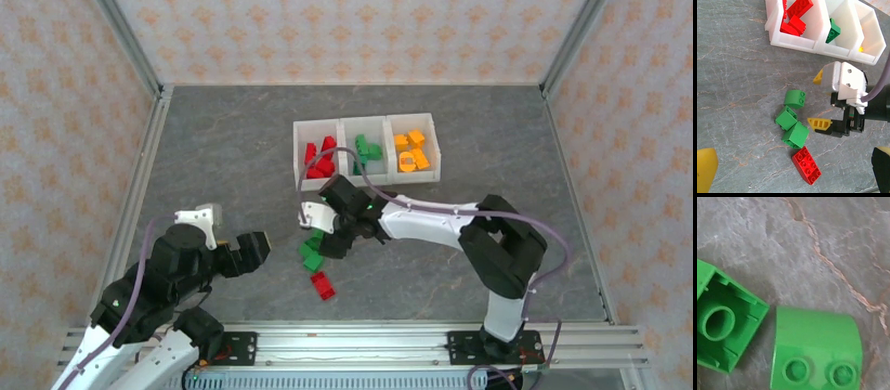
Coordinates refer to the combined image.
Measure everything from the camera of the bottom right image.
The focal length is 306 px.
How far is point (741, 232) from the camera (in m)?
0.13
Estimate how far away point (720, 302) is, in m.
0.11
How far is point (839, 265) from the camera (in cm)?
14.0
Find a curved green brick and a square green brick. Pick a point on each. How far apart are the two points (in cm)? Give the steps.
Curved green brick: at (817, 353), depth ≈ 10.6 cm
Square green brick: at (699, 312), depth ≈ 10.5 cm
Difference in the image plane ≈ 4.3 cm
Depth difference = 10.6 - 10.5 = 0.1 cm
Distance = sqrt(difference in the image plane^2 + depth difference^2) = sqrt(4.3^2 + 0.1^2) = 4.3 cm
